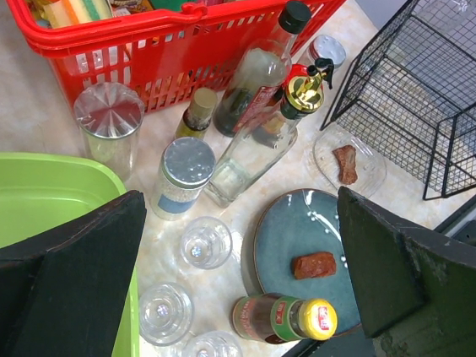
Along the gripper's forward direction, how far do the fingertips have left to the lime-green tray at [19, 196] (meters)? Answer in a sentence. In the pointing direction, the distance still to close between the jaws and the lime-green tray is 0.140 metres.
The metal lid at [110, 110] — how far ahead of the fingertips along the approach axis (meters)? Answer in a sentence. The forward offset of the metal lid at [110, 110] from the gripper's fingertips along the gripper's pointing direction is 0.172 metres.
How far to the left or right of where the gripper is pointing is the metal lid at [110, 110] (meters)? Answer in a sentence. The arm's lateral step to align the jaws with the metal lid at [110, 110] is 0.134 metres left.
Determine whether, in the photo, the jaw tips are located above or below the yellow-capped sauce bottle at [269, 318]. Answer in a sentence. The jaw tips appear above the yellow-capped sauce bottle at [269, 318] in the photo.
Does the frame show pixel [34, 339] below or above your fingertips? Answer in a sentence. Pixel [34, 339] appears below the fingertips in the frame.
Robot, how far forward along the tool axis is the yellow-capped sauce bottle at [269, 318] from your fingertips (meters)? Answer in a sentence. The approach-axis offset between the TCP and the yellow-capped sauce bottle at [269, 318] is 0.008 metres.
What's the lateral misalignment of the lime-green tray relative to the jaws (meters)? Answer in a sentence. Taken left-right from the claw, the lime-green tray is located 0.276 metres left.
